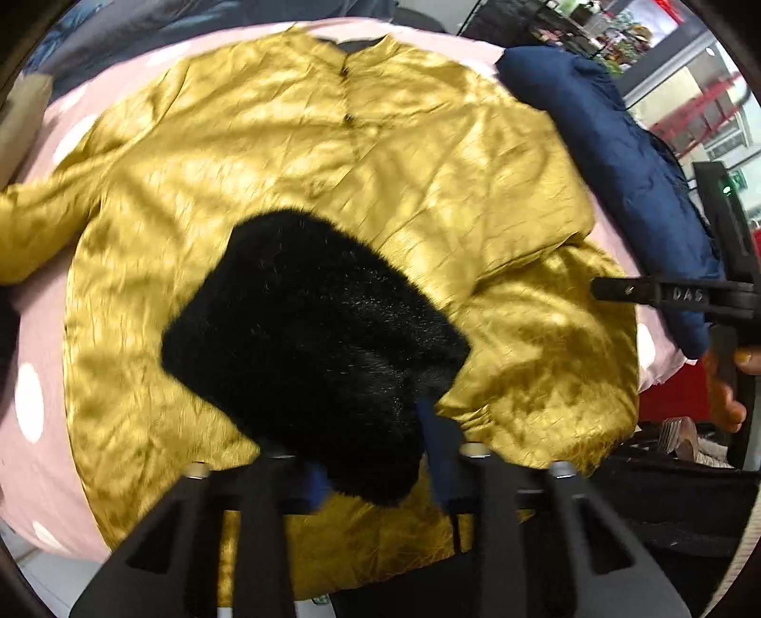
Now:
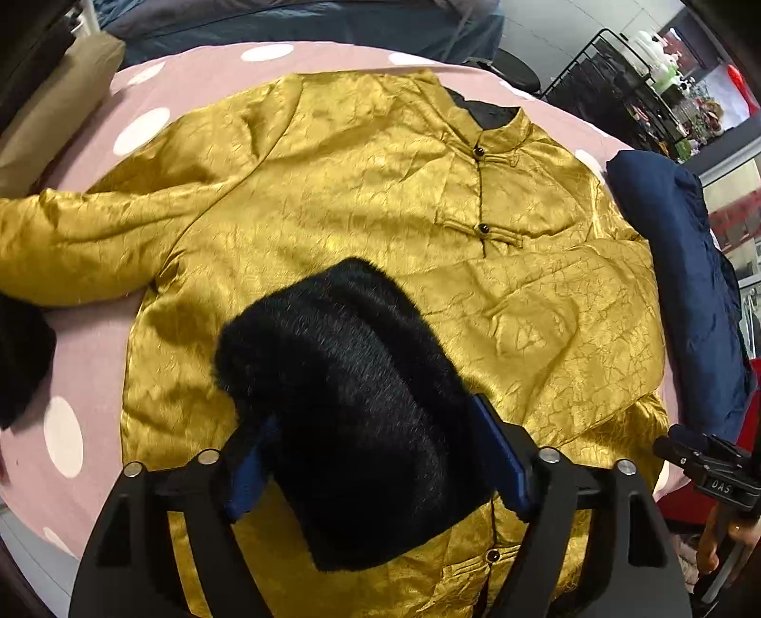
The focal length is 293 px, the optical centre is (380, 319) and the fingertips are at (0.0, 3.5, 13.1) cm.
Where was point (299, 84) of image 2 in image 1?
[186, 64]
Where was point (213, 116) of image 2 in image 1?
[125, 104]
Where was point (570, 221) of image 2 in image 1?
[443, 101]
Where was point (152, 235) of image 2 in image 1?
[82, 185]
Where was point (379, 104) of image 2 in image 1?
[252, 59]
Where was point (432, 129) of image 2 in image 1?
[298, 64]
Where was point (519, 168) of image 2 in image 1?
[386, 73]
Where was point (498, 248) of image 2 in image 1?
[366, 131]
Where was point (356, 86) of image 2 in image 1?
[232, 52]
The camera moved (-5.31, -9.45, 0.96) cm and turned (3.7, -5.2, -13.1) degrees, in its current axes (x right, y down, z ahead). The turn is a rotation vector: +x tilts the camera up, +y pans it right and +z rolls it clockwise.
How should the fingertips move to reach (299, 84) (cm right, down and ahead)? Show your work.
In image 1: (186, 64)
Lens distortion: too large to triangulate
Estimated depth ≈ 18.8 cm
Right of the camera ≈ -7.1 cm
Down from the camera ≈ -20.7 cm
Offset = (right, down, depth) - fingertips = (-7.1, -20.7, 18.8) - (0.0, 3.5, 13.1) = (-7.1, -24.2, 5.7) cm
Would the fingertips close on that exact spot? no
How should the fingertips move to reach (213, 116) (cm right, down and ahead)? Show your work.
In image 1: (125, 104)
Lens distortion: too large to triangulate
Estimated depth ≈ 16.8 cm
Right of the camera ≈ -13.8 cm
Down from the camera ≈ -16.9 cm
Offset = (right, down, depth) - fingertips = (-13.8, -16.9, 16.8) - (0.0, 3.5, 13.1) = (-13.8, -20.4, 3.7) cm
Would the fingertips close on that exact spot? no
